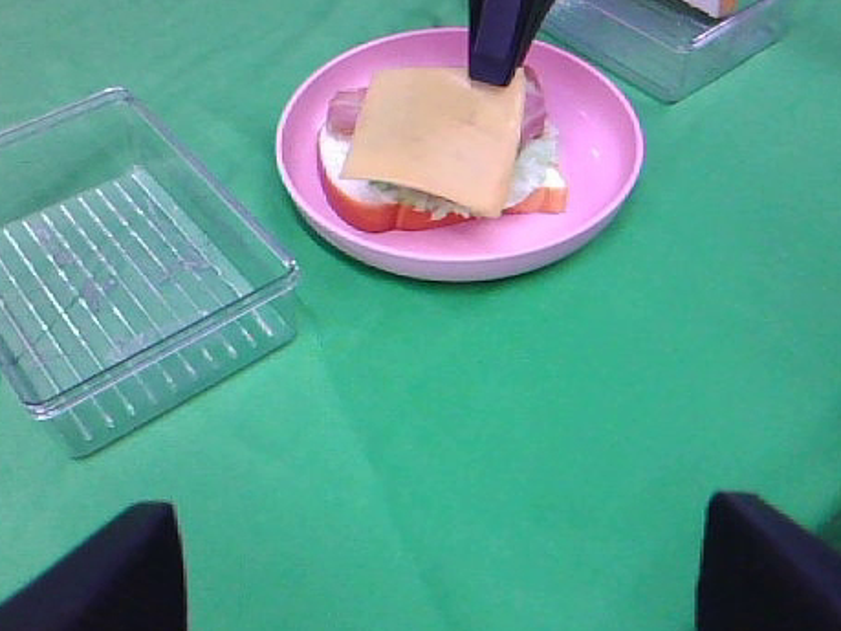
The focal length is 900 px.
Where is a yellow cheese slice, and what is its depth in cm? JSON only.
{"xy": [435, 132], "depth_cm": 49.2}
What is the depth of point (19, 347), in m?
0.460
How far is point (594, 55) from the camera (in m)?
0.618
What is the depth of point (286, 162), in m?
0.512
